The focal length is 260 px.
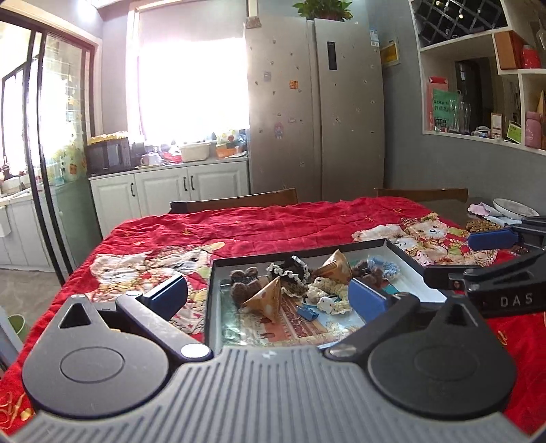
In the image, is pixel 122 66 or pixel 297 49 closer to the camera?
pixel 297 49

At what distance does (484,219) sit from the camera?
23.34 inches

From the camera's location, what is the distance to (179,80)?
201.8 centimetres

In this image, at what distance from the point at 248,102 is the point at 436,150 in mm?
1126

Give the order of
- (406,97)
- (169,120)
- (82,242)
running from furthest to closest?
1. (169,120)
2. (82,242)
3. (406,97)

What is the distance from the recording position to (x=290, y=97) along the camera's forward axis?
4.645 ft

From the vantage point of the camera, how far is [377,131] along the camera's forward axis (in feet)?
5.06

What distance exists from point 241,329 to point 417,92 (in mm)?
1580

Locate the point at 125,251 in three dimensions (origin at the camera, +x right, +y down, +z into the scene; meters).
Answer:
(-0.337, 0.080, 0.518)

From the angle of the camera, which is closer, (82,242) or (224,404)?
(224,404)

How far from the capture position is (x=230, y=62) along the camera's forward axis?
1987mm

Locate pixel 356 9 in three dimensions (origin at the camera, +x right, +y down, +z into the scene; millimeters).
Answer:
(686, -1666, 1443)

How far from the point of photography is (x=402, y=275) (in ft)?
1.24

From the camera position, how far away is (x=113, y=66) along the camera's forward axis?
1771 millimetres

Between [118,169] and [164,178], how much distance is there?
0.43 metres

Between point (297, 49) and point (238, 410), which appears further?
point (297, 49)

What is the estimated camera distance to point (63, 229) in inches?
60.15

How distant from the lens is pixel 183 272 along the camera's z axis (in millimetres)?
442

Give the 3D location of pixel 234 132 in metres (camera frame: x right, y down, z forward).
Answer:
(-0.295, -0.692, 1.994)

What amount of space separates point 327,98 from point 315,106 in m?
0.09

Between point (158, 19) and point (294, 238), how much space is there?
2.58 m

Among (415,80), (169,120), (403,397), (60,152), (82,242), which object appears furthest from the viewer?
(169,120)

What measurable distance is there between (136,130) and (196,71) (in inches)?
30.93
